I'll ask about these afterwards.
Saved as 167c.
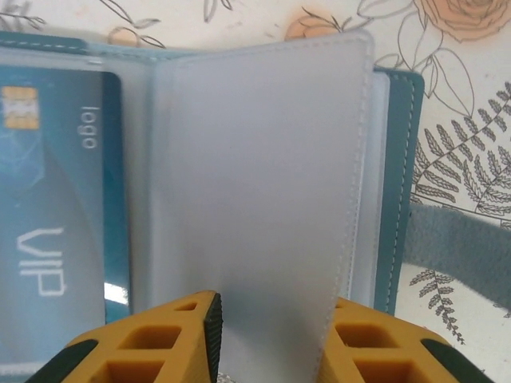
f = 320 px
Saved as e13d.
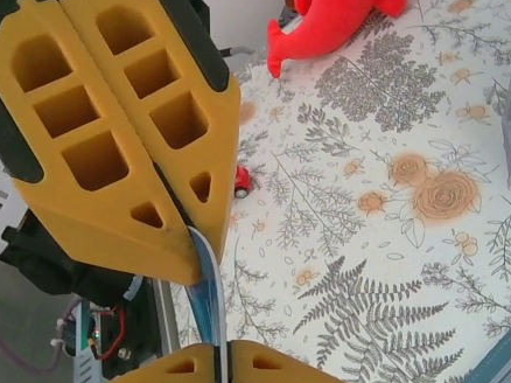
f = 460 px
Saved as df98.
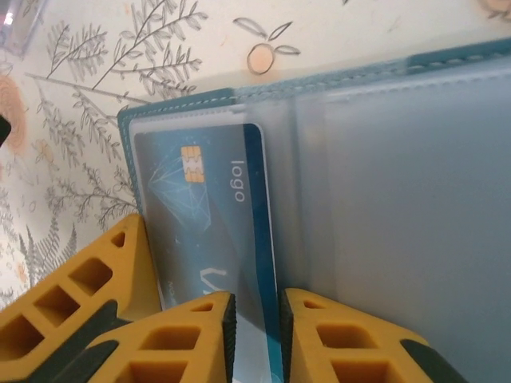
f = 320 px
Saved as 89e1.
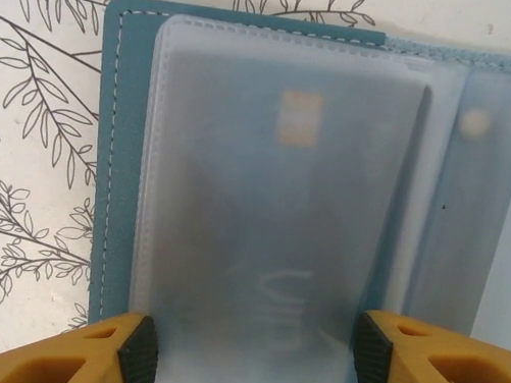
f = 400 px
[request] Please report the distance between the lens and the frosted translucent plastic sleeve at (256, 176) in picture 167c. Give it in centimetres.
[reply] Approx. 7.4cm
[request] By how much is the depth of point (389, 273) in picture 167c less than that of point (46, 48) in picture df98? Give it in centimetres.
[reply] 3.7cm
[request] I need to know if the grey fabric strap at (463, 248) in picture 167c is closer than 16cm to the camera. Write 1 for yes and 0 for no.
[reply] 1
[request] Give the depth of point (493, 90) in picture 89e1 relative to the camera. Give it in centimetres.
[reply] Approx. 8.7cm
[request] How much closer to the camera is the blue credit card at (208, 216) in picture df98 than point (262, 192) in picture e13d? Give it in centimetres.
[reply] 36.8cm
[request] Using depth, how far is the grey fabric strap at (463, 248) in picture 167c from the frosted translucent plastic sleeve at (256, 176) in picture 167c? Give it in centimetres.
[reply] Approx. 8.6cm
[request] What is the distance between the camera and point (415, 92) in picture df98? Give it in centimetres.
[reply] Approx. 6.6cm
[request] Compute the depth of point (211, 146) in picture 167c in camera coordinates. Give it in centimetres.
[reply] Approx. 8.4cm
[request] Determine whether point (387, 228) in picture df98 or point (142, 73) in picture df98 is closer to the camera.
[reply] Point (387, 228) in picture df98
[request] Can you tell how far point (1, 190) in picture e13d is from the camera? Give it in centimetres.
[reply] Approx. 38.4cm
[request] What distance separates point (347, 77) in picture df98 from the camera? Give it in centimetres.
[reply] Approx. 7.4cm
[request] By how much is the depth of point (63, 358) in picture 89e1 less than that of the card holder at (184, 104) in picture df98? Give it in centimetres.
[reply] 3.1cm
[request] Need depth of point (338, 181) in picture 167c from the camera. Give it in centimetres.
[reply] Approx. 6.1cm
